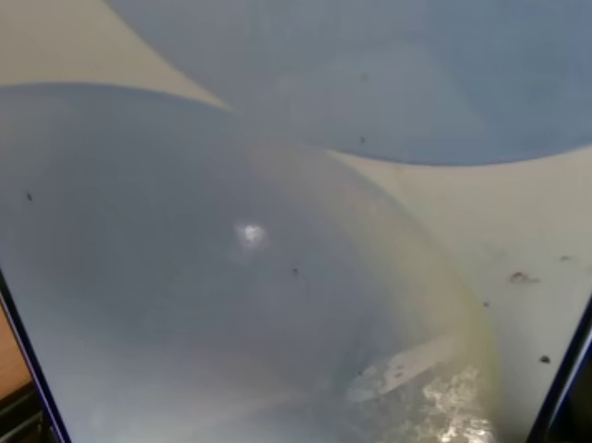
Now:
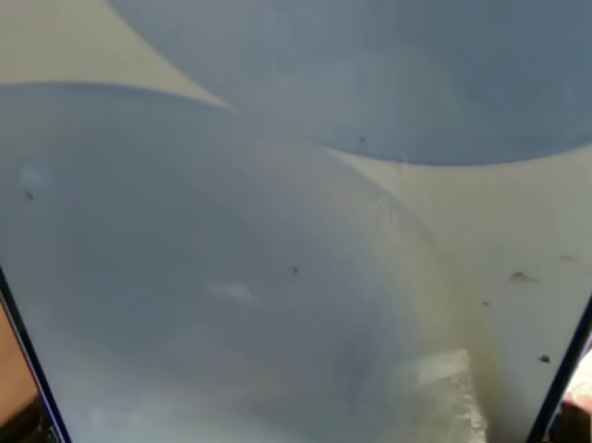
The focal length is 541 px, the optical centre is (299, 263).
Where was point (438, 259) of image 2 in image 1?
moved
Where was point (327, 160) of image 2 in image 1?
moved
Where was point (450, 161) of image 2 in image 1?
moved
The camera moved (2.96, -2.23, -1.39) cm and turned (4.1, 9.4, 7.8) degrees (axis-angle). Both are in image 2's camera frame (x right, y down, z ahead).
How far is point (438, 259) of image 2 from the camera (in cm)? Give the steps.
In image 1: it moved, so can't triangulate
Estimated depth ~ 6.3 cm
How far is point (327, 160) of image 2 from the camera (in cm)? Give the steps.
In image 1: it moved, so can't triangulate
Estimated depth ~ 5.8 cm
